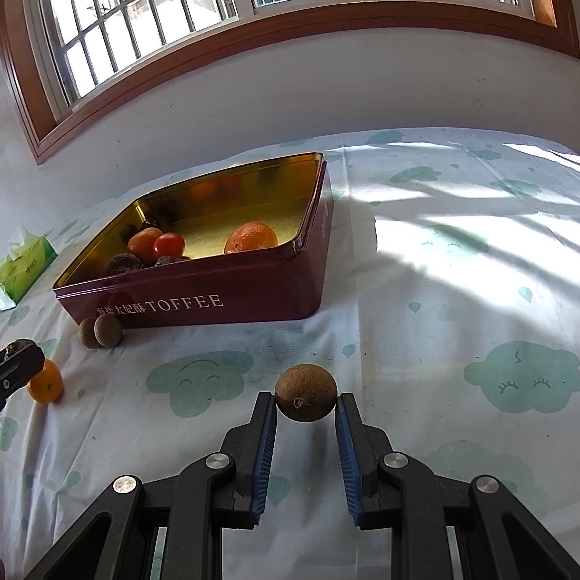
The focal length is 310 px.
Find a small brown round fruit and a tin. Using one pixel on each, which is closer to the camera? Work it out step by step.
Small brown round fruit: at (306, 393), depth ≈ 11.4 cm
Tin: at (207, 294), depth ≈ 17.8 cm
Depths: 11.4 < 17.8
Closer: small brown round fruit
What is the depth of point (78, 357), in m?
0.210
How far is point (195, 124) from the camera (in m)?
0.575
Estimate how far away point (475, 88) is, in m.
0.432
